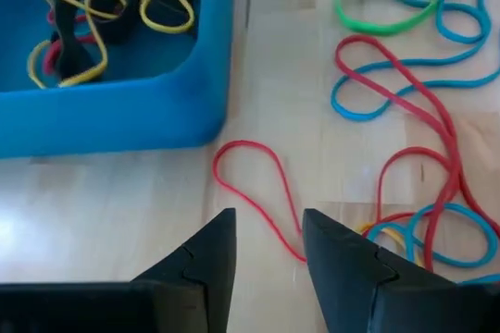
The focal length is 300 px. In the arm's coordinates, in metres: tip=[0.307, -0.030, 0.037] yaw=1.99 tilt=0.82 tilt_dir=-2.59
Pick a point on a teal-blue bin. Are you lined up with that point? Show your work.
Teal-blue bin: at (155, 105)
Going straight down, the gripper lands at: (275, 243)
Error right in the picture ≈ -0.042 m
Error up in the picture ≈ 0.043 m
Picture right, in the arm's axes = (cos(yaw), sin(yaw)) = (cos(1.99), sin(1.99)) = (-0.407, 0.913)
Picture up, in the arm's axes = (-sin(yaw), cos(yaw)) = (-0.913, -0.407)
Move = error right × picture right + error up × picture up = -0.042 × (-0.407, 0.913) + 0.043 × (-0.913, -0.407) = (-0.022, -0.056) m
Goal = tip + move = (0.307, -0.030) + (-0.022, -0.056) = (0.285, -0.086) m
Length of the move = √((-0.022)² + (-0.056)²) = 0.060 m
Lined up (within 0.02 m)? 0.060 ≥ 0.02, so no
